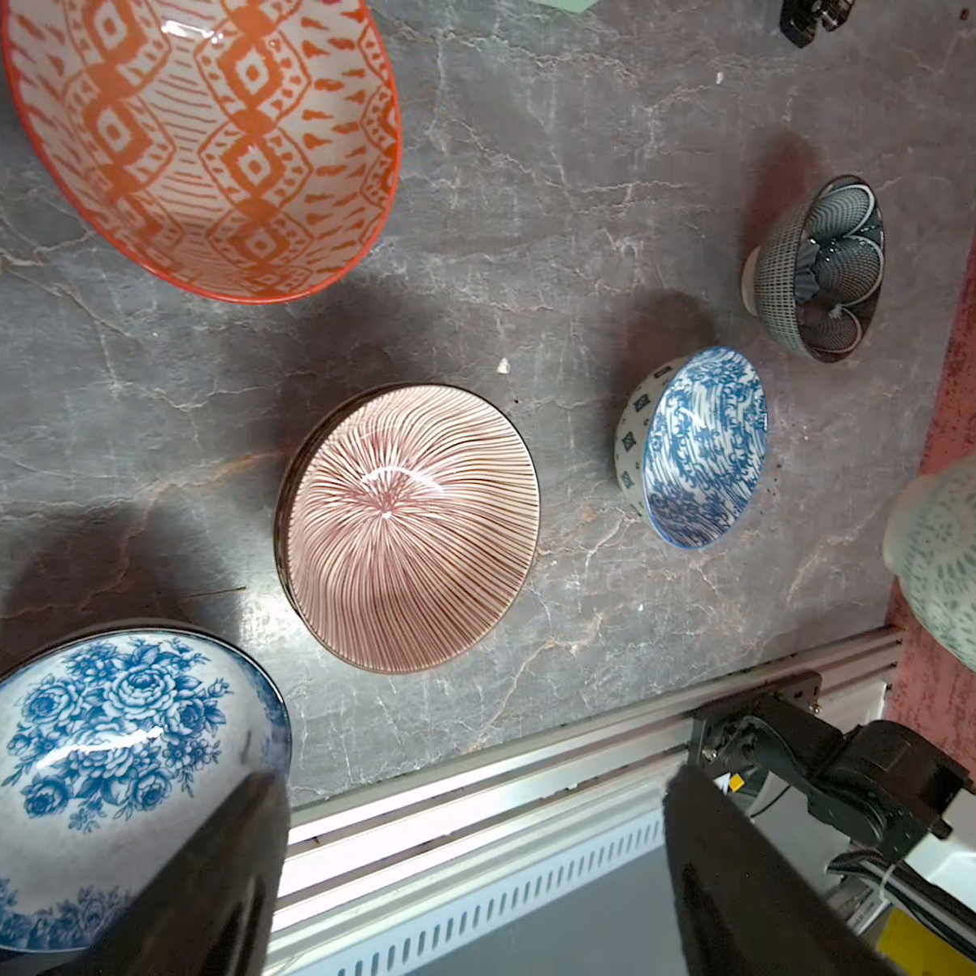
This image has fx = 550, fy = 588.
The camera's distance to the orange bowl located at x=211, y=116 comes out to 21 centimetres.
From the end effector fingertips to the wide blue-and-white floral ceramic bowl located at x=694, y=418 it is 34 centimetres.
To center the orange bowl located at x=211, y=116 on the tool axis, the gripper moves 10 centimetres left and 11 centimetres up.
